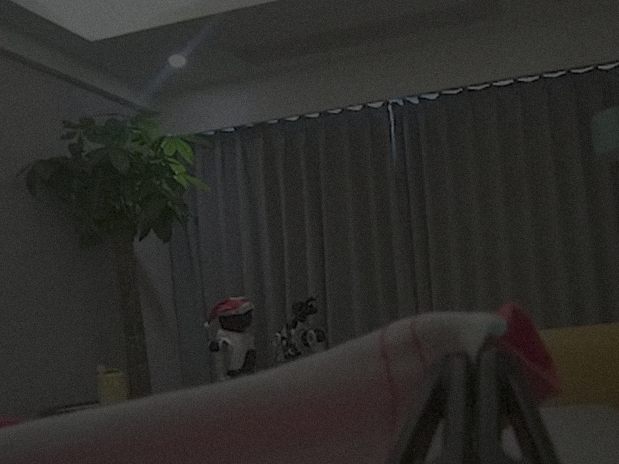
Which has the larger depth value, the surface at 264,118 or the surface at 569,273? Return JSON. {"answer": "surface at 264,118"}
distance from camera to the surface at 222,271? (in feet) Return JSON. {"answer_ft": 14.7}
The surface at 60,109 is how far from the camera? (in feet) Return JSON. {"answer_ft": 13.1}
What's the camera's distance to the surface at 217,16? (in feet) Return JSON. {"answer_ft": 12.3}
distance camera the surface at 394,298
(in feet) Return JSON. {"answer_ft": 13.2}
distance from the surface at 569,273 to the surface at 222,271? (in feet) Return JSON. {"answer_ft": 6.9}
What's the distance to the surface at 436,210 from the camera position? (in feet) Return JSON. {"answer_ft": 13.1}
